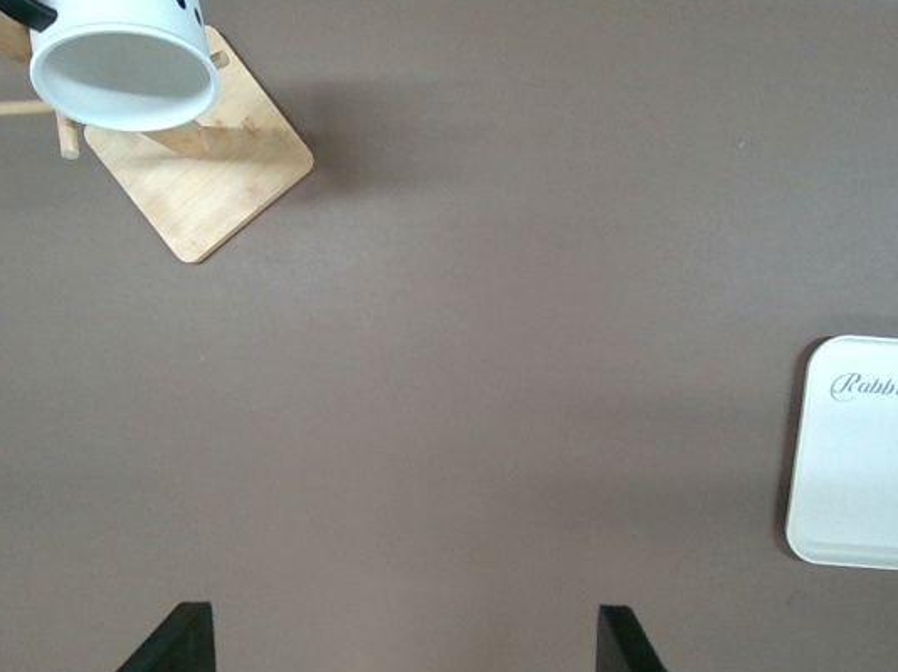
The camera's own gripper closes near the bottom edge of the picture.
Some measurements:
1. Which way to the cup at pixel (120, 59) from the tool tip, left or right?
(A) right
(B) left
B
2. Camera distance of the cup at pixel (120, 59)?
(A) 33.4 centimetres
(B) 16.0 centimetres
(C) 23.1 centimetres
A
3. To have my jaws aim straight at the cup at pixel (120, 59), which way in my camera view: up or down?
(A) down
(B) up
B
